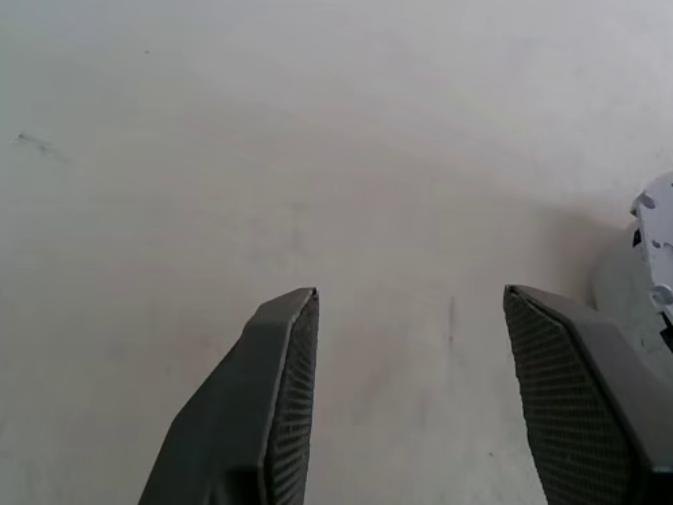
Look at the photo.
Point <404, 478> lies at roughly 119 mm from the camera.
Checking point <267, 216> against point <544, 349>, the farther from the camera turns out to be point <267, 216>.
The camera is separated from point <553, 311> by 79 mm.
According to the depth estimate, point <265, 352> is 72 mm from the camera.
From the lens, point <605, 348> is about 69 mm away.
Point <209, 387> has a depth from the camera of 67 mm.
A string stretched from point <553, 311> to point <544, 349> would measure 6 mm.
